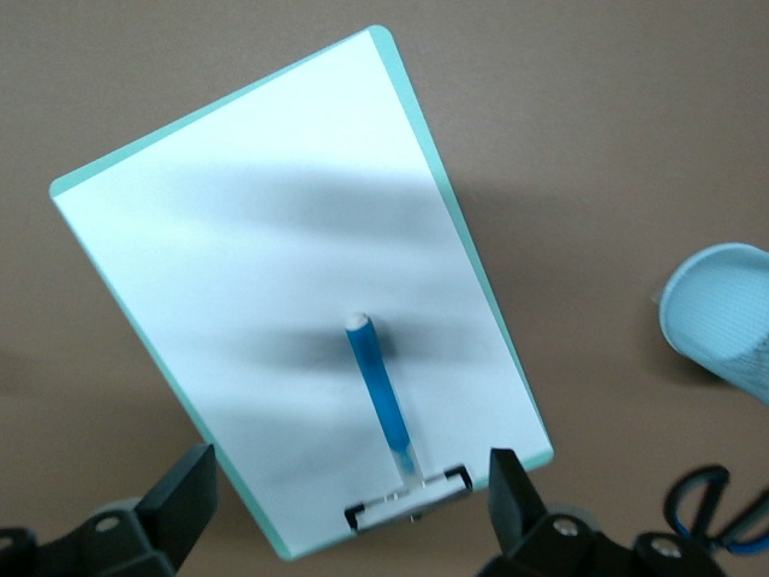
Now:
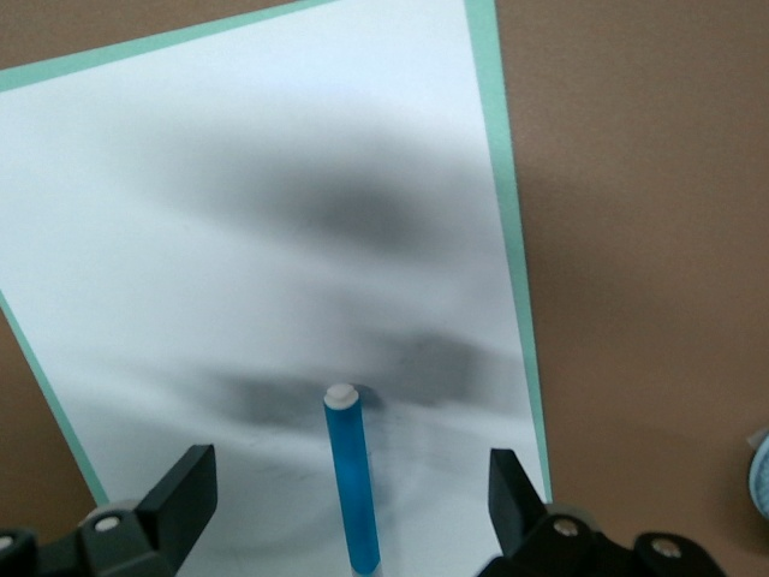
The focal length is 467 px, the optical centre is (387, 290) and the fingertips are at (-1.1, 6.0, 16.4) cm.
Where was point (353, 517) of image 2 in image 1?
[382, 405]
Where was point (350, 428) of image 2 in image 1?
[367, 341]
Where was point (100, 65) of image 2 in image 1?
[149, 146]
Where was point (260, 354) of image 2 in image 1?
[299, 314]
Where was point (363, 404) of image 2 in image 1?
[375, 326]
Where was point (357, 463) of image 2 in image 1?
[376, 365]
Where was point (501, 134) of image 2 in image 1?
[432, 152]
